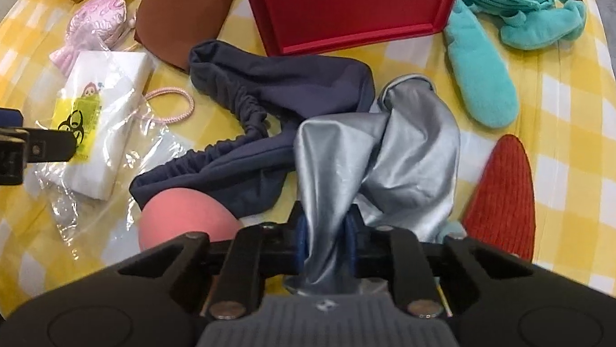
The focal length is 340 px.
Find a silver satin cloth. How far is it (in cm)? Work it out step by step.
Location: (391, 161)
Edges: (297, 187), (455, 181)
Size in the image = √((455 - 297)² + (187 - 181)²) = 158 px
Physical size ≈ 6.8 cm
Depth = focal length × physical size / size in the image = 340 × 6.8 / 158 = 14.6 cm
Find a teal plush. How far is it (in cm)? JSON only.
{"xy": [486, 86], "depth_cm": 17.4}
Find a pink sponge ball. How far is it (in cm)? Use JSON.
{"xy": [176, 212], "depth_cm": 12.7}
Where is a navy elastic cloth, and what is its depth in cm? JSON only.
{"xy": [243, 173], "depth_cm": 15.3}
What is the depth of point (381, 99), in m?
0.178
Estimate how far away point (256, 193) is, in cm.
15.8
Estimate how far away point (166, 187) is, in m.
0.142
